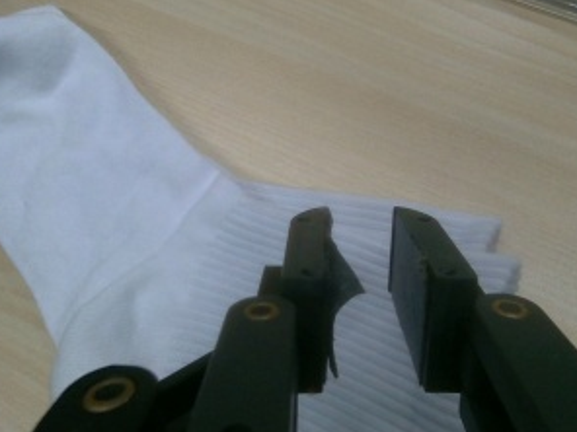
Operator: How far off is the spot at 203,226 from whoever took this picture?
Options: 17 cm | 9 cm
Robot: 17 cm
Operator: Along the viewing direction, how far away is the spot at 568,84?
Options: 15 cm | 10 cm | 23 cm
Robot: 15 cm
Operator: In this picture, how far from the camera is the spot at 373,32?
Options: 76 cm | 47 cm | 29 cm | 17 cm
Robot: 17 cm
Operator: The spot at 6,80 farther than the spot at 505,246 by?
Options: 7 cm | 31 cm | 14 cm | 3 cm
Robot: 7 cm
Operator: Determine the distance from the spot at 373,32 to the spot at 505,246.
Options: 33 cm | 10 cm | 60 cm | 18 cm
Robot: 10 cm
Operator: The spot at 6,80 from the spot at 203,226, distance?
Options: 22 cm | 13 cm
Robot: 13 cm
